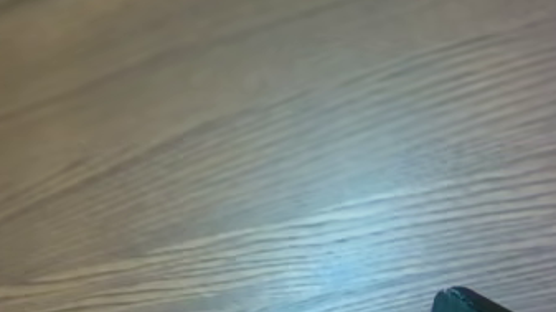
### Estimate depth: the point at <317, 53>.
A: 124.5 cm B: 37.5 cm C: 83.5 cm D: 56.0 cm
D

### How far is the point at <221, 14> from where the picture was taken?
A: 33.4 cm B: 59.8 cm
B

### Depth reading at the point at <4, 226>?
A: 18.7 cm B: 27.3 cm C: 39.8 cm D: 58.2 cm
D

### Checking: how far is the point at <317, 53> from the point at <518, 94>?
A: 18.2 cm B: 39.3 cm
A

